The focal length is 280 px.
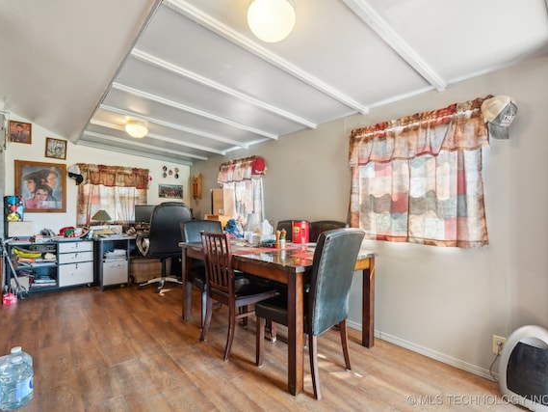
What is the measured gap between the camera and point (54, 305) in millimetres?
3309

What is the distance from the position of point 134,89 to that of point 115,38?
0.71 metres

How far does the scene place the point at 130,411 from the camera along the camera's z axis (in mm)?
1555

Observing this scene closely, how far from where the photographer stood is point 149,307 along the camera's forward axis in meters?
3.27

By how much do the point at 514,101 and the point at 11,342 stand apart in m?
4.27

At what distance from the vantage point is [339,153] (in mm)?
2996

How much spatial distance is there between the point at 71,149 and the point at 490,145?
5508 millimetres

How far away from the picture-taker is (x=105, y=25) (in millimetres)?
1776

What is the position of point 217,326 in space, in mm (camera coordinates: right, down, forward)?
(-557, 1179, 2741)

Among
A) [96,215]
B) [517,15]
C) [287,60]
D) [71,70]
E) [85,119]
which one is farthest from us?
[96,215]

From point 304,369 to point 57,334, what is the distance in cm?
223

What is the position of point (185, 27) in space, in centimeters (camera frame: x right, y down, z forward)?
(-53, -107, 168)

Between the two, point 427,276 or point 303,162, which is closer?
point 427,276

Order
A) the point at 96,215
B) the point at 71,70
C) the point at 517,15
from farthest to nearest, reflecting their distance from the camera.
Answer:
1. the point at 96,215
2. the point at 71,70
3. the point at 517,15

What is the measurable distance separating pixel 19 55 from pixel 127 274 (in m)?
2.87

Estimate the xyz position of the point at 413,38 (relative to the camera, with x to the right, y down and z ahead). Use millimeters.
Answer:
(838, -1006, 1685)

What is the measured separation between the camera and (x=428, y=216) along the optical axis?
2.26 metres

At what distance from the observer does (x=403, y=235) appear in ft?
7.94

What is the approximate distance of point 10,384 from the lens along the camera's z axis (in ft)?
5.19

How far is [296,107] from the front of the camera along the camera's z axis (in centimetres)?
280

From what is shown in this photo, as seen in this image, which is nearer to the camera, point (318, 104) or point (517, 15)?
point (517, 15)

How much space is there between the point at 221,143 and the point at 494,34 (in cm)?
341

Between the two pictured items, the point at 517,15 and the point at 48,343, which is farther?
the point at 48,343
